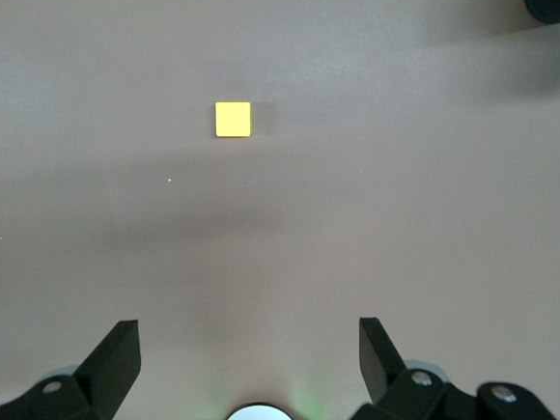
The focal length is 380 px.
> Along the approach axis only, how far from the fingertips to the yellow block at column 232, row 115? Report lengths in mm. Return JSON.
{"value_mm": 386}
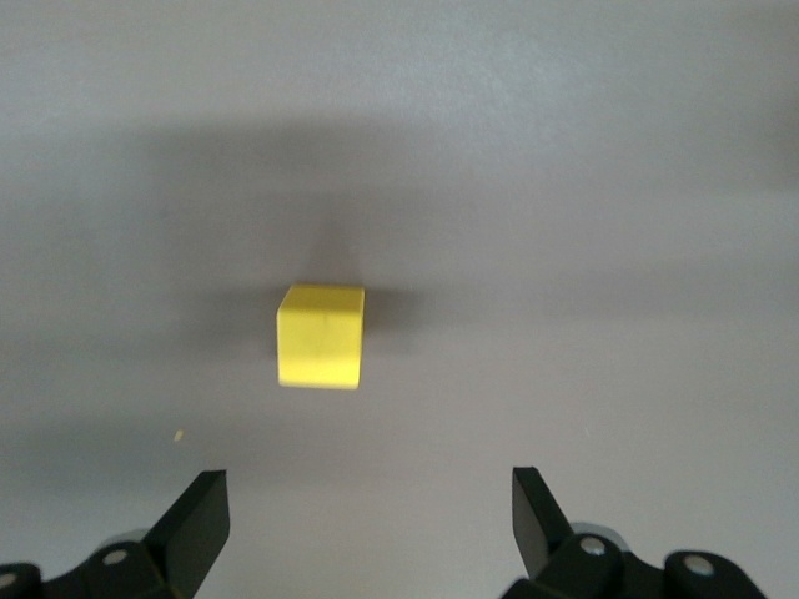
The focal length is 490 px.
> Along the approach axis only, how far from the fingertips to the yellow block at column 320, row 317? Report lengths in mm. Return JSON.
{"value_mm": 117}
